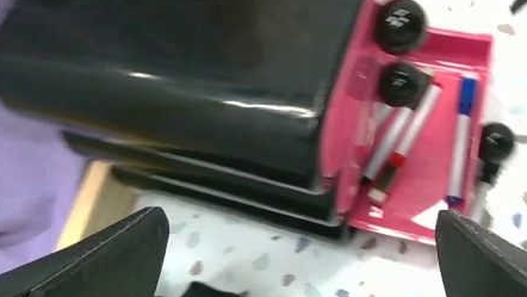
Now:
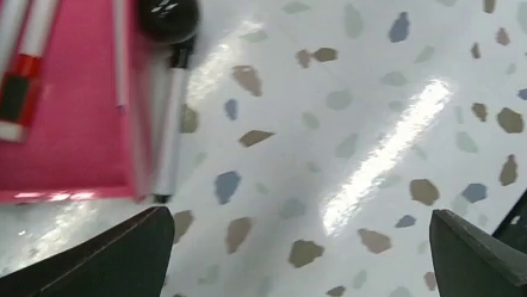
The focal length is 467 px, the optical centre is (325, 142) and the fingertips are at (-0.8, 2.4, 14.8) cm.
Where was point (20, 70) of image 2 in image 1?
[393, 162]
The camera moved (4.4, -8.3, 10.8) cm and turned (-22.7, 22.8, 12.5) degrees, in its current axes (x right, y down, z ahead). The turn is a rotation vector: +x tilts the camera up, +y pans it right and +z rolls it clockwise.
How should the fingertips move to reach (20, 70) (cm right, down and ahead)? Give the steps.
Same point in image 1: (393, 162)
Lens distortion: small
With the camera's turn undone = (393, 162) rotated by (22.7, -22.8, -12.5) degrees = (182, -28)
Shift in x = 182 − 20 = 162 px
Pixels from centre = 182 − 325 = -143 px
Depth = (focal length × move right − pixels from centre × move ahead) / shift = (467 × 4.4 − (-143) × 10.8) / 162 = (2054.8 − (-1544.4)) / 162 = 3599.2 / 162 = 22.2 cm
Right of the camera ≈ -14.7 cm
Down from the camera ≈ -3.4 cm
Offset = (right, down, depth) − fingertips = (-14.7, -3.4, 22.2) − (-0.8, 2.4, 14.8) = (-13.9, -5.8, 7.4) cm
Between the fingers? no
